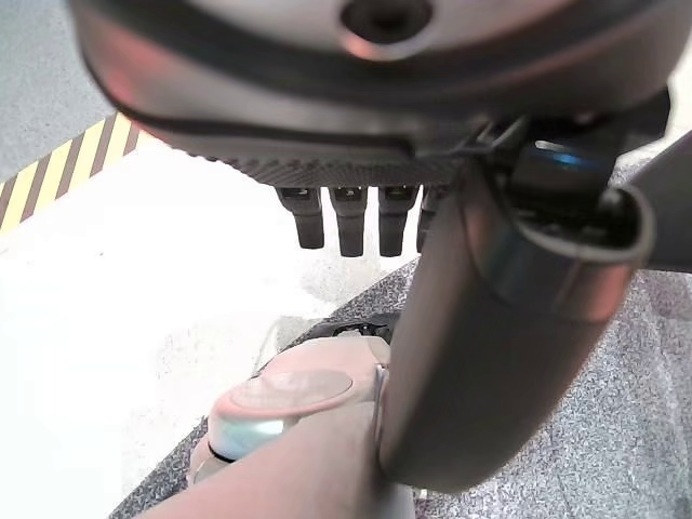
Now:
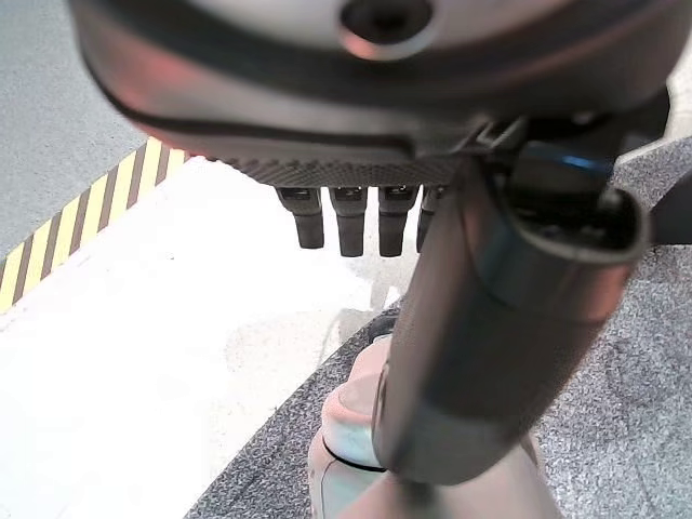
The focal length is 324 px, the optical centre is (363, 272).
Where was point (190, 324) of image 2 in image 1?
[115, 326]
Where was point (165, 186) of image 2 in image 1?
[104, 176]
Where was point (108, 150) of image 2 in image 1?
[42, 138]
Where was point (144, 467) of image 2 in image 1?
[51, 480]
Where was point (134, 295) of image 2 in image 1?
[54, 292]
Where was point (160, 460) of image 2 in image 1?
[70, 472]
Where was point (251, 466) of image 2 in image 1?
[171, 479]
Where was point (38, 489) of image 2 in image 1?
out of view
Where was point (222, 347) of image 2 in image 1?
[148, 351]
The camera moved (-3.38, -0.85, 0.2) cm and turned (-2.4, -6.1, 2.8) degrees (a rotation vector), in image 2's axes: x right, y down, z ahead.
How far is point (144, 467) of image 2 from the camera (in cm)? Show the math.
In image 1: (51, 480)
Lens distortion: too large to triangulate
Estimated depth ≈ 45.8 cm
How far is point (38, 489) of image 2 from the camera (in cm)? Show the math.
In image 1: out of view, so can't triangulate
Estimated depth ≈ 45.5 cm
